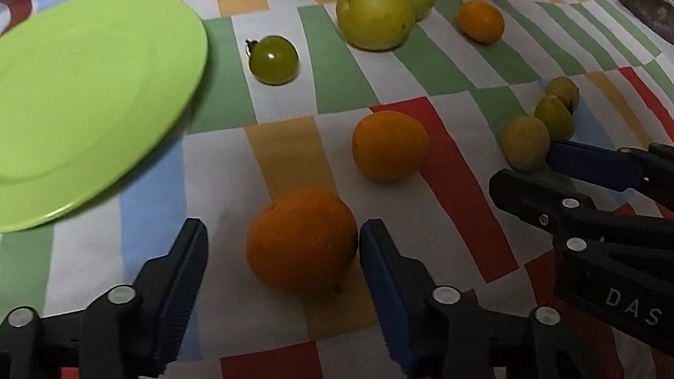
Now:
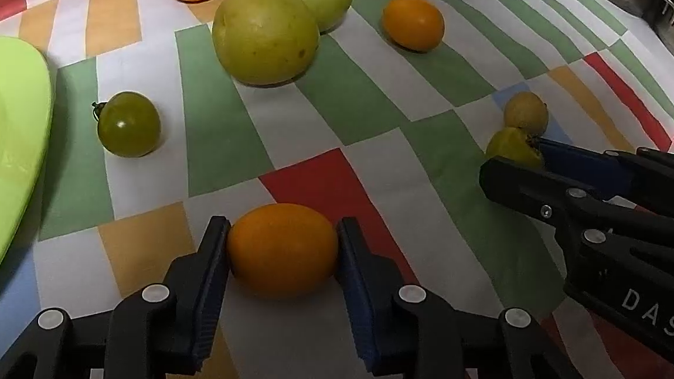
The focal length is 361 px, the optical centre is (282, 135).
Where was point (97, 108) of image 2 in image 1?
[250, 44]
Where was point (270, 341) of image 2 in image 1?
[376, 212]
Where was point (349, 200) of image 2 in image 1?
[433, 129]
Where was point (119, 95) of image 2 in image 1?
[269, 37]
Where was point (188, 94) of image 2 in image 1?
[312, 49]
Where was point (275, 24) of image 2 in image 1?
[387, 3]
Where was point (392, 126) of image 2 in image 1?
[463, 89]
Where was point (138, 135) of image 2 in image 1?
[282, 65]
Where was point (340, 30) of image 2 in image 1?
[426, 22]
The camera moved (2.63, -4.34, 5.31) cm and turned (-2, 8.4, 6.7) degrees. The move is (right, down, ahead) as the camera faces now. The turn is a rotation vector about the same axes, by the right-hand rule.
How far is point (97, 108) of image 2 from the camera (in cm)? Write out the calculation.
Same point in image 1: (250, 44)
Lens distortion: too large to triangulate
Depth by eye ≈ 14.2 cm
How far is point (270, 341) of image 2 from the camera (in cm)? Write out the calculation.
Same point in image 1: (376, 212)
Lens distortion: too large to triangulate
Depth by eye ≈ 10.6 cm
